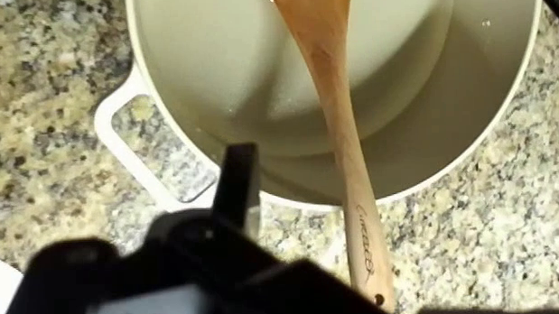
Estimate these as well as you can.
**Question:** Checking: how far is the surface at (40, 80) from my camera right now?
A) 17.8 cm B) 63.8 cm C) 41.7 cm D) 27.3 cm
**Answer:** C

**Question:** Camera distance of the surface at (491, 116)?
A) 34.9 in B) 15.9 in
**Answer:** B

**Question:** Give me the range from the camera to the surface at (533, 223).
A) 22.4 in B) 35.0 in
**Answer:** A

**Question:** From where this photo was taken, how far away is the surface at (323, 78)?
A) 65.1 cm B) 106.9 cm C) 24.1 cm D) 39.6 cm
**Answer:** D

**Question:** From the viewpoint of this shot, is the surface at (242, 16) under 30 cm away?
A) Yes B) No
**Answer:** B

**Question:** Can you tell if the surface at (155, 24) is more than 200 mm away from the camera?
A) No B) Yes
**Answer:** B

